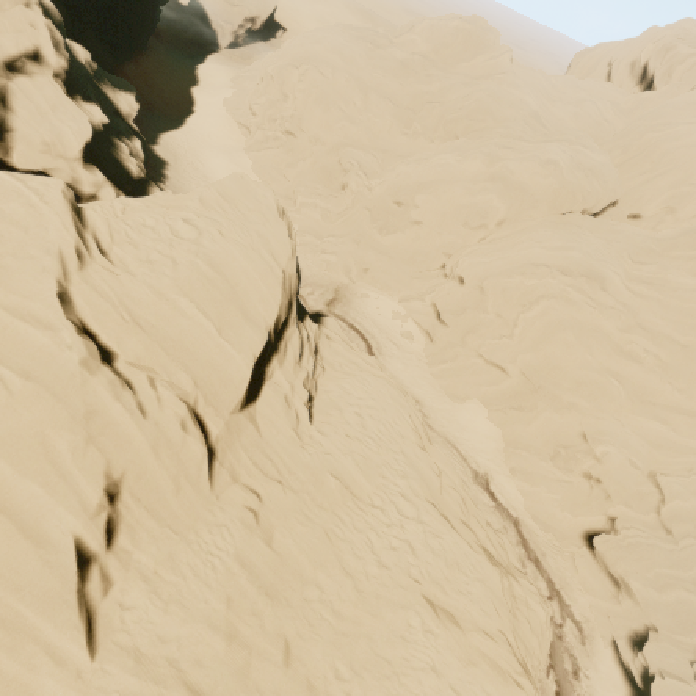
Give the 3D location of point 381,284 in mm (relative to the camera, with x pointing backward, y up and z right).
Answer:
(-36817, 4517, 2335)

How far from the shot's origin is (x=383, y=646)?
12484 mm

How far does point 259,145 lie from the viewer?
4417cm

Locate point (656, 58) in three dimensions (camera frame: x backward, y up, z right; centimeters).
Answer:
(-4517, 2430, 2584)

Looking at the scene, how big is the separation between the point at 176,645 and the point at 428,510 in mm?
9516

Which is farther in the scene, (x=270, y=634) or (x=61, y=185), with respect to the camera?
(x=61, y=185)

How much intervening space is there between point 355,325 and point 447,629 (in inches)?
883

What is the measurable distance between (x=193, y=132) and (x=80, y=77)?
16019 millimetres

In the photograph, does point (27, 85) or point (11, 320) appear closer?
point (11, 320)

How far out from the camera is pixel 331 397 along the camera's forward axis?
1843 centimetres

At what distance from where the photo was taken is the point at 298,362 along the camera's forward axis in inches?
706

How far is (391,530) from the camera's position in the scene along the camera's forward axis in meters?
15.7

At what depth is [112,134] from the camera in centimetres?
3114

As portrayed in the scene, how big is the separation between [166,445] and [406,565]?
8.15 metres

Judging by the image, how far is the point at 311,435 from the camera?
53.8 ft

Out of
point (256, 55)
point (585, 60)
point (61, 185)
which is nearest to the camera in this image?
point (61, 185)

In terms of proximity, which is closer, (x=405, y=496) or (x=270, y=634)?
(x=270, y=634)

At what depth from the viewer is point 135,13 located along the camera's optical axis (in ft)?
150

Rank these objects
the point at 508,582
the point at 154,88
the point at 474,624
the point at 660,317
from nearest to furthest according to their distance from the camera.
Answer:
1. the point at 474,624
2. the point at 508,582
3. the point at 660,317
4. the point at 154,88

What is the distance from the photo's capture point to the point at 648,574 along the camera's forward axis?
23197 mm

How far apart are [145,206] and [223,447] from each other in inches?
328

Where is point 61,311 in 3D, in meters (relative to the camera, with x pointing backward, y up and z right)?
(-10.99, 0.81, -6.48)

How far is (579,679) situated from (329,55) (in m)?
43.6
